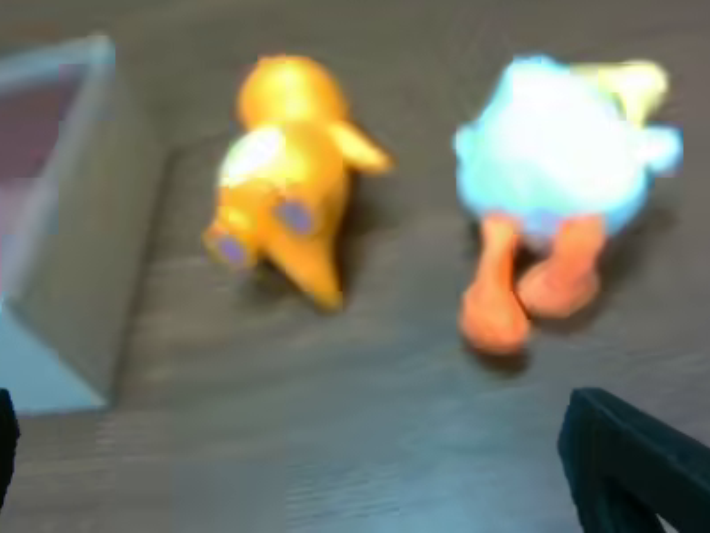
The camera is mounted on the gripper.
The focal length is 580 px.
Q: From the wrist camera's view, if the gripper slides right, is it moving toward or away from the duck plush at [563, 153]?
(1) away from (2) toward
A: 2
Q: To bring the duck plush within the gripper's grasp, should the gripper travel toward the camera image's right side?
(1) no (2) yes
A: 2
